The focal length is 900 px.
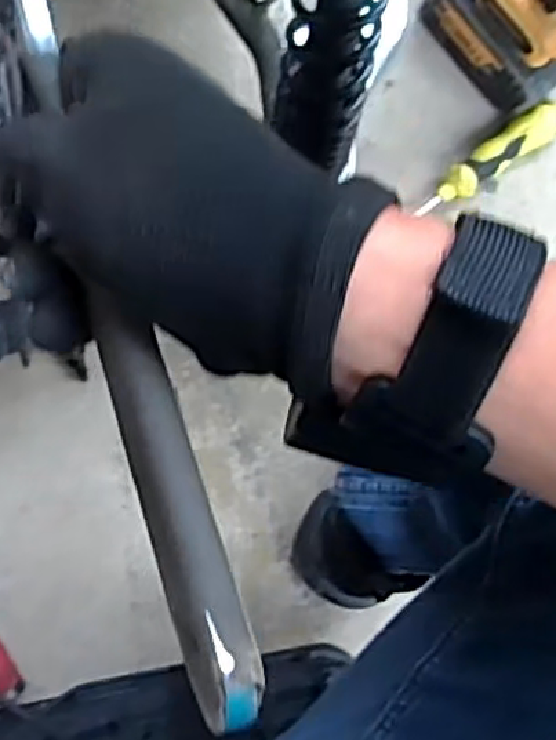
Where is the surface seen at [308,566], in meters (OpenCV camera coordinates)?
(0.023, 0.147, 0.677)

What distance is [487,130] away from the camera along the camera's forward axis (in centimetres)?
72.9

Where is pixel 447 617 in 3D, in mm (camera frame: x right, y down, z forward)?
(68, 100, 367)

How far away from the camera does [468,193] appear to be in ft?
2.327

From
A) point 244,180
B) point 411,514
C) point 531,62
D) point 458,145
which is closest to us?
point 244,180

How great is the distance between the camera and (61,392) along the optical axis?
2.203ft

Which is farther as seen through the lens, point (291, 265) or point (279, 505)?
point (279, 505)

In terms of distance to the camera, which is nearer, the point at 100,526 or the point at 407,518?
the point at 407,518

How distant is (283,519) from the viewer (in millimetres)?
702

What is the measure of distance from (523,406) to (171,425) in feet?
0.285

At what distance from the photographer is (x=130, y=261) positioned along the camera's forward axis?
212 mm

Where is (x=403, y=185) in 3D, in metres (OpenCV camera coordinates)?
(0.103, -0.151, 0.736)

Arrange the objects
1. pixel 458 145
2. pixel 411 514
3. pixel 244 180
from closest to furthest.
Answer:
pixel 244 180 → pixel 411 514 → pixel 458 145

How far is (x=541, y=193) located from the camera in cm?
73.9

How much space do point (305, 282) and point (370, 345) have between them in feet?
0.078

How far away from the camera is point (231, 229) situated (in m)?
0.198

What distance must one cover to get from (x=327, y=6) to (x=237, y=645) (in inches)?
12.66

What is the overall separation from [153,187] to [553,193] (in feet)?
1.990

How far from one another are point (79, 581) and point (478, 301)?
1.782ft

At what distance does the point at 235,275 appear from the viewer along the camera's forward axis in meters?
0.201

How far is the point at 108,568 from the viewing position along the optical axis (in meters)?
0.676

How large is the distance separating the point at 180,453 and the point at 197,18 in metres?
0.538
